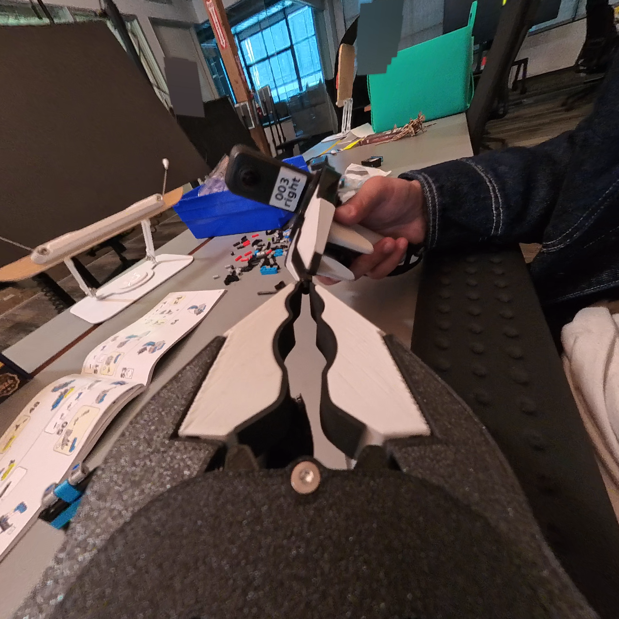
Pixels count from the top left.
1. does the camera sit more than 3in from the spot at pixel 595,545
Yes
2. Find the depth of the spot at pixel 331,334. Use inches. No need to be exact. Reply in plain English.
Depth: 4in.
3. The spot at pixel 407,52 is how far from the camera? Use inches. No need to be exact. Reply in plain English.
Around 40in.
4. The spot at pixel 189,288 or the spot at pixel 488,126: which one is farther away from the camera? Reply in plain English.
The spot at pixel 488,126 is deeper.
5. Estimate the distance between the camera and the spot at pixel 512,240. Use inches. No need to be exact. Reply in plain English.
About 11in from the camera.
